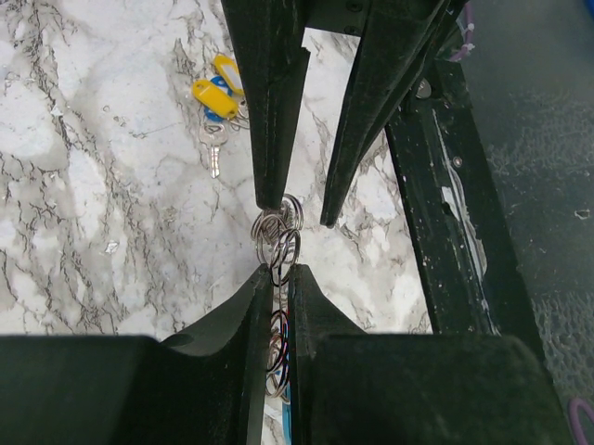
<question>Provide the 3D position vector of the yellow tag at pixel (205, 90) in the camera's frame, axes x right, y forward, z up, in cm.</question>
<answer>(-8.8, 33.6, 12.7)</answer>
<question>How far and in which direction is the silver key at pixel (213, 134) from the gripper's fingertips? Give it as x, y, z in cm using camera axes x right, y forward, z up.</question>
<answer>(-7.2, 18.4, 10.3)</answer>
